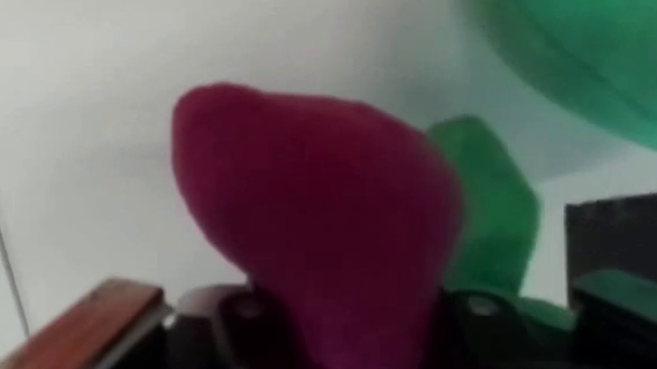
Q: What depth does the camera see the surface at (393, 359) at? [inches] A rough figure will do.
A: approximately 5 inches
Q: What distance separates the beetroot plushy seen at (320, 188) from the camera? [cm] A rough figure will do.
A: approximately 15 centimetres
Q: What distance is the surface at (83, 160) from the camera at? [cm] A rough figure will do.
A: approximately 19 centimetres
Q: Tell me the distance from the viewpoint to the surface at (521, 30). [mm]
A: approximately 153 millimetres
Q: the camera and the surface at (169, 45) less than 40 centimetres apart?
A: yes
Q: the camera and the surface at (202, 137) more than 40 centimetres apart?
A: no
